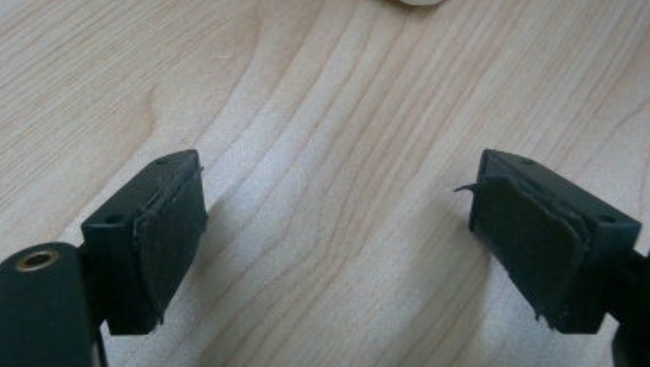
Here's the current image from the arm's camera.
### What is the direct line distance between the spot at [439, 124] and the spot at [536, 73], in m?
0.044 m

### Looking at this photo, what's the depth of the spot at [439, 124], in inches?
4.8 in

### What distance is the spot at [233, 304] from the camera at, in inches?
3.8 in

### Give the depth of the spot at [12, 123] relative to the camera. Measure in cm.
11.6 cm

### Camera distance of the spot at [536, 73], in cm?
13.2 cm

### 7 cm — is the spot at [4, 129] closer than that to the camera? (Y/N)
N

